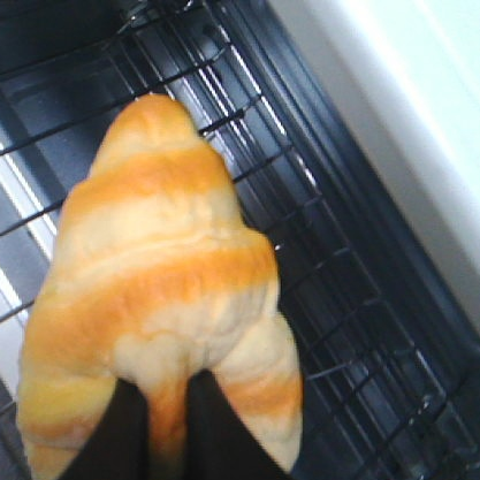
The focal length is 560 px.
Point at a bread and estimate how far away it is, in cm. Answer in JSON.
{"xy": [159, 292], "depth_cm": 11.5}
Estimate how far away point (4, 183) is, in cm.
21.5
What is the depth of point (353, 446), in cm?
27.0
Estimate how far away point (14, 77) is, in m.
0.245
